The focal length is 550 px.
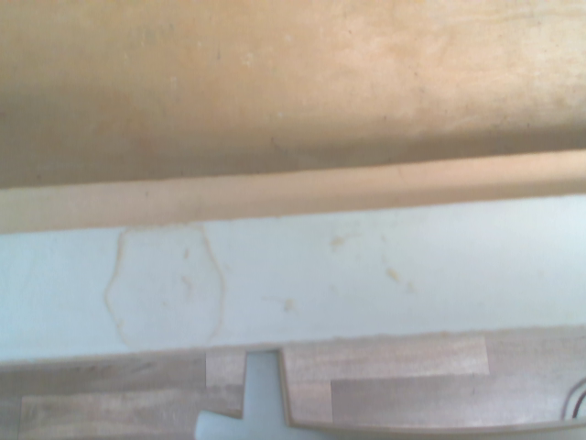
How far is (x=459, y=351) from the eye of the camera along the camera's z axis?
876 millimetres

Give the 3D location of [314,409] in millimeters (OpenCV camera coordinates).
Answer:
(32, 301, 865)

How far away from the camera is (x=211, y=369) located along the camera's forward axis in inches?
34.86

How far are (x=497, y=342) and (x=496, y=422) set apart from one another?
118 mm

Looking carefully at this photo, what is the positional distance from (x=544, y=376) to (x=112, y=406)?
672 mm

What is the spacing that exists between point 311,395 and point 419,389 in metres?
0.167

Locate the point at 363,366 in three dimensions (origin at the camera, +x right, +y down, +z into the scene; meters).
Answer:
(0.110, 0.238, 0.877)

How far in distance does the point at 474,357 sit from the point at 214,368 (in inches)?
16.09

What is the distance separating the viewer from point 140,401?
2.880 feet

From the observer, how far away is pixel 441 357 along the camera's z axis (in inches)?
34.43

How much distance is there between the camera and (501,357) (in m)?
0.871

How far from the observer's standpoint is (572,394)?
85.2 centimetres

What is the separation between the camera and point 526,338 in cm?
87.6

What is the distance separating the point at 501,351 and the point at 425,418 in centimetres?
15.8

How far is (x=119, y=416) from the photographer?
2.867 feet

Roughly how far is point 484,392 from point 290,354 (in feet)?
0.995

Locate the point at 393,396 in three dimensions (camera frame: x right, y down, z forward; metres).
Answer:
(0.153, 0.281, 0.864)

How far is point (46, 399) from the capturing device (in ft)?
2.907
